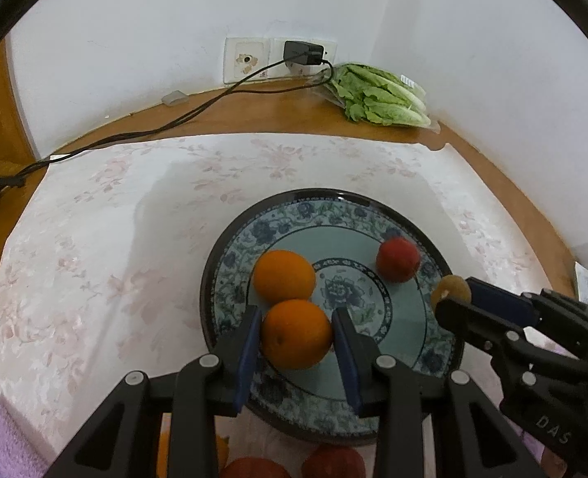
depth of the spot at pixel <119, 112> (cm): 27.6
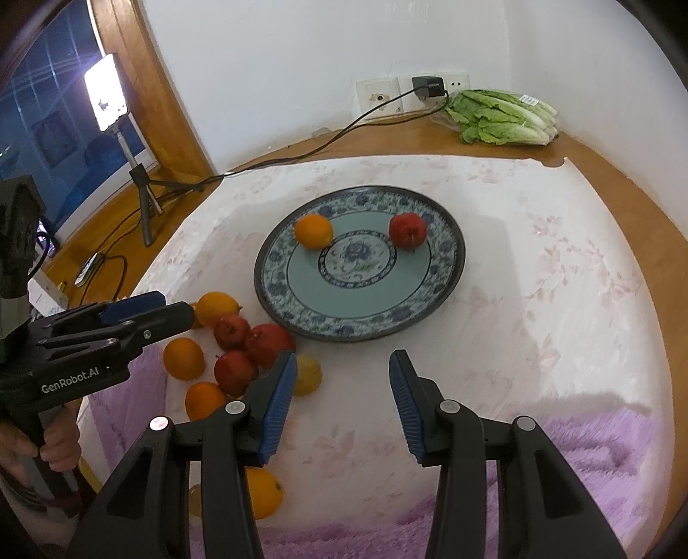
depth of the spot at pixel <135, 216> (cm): 45.1
